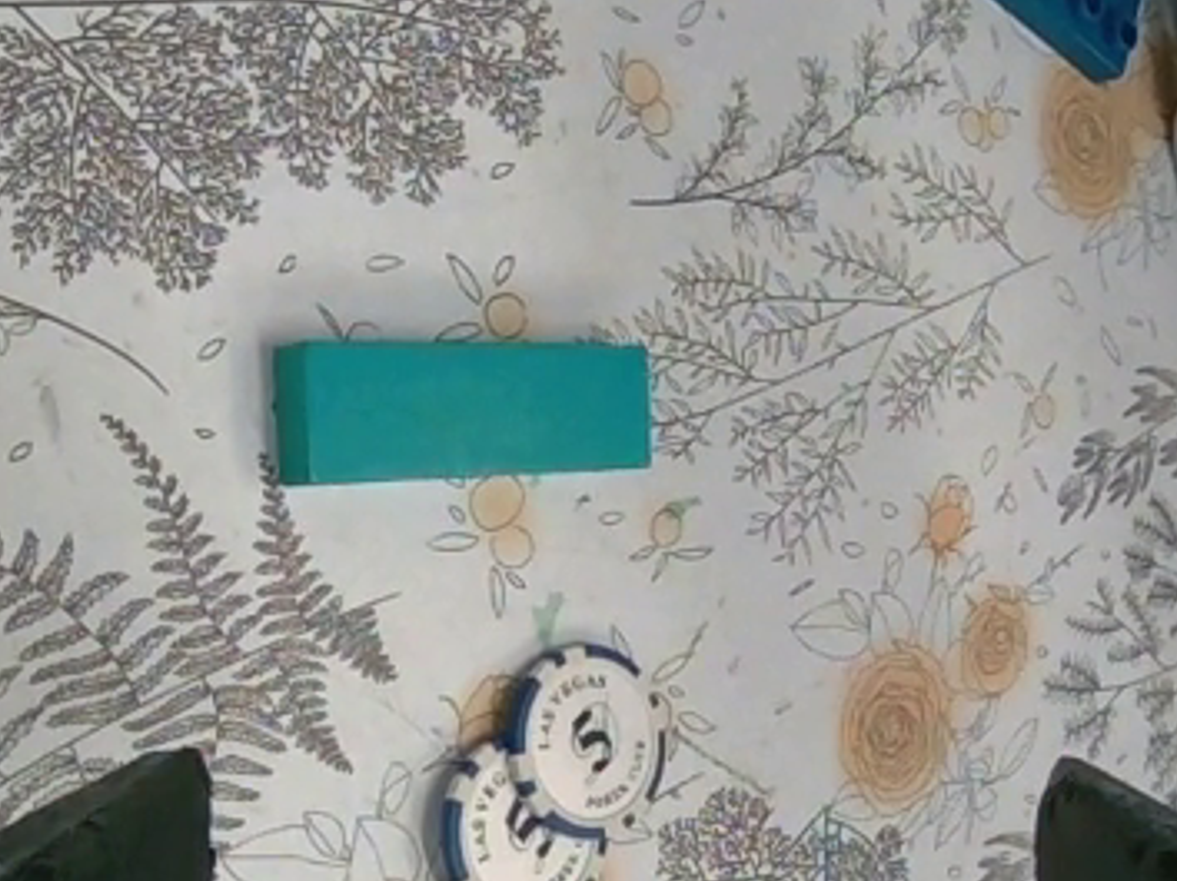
> Wider than 5.1cm? I mean the green brick @ column 384, row 407.
No.
> Estimate depth: the green brick @ column 384, row 407. In cm, please.
25.8cm.
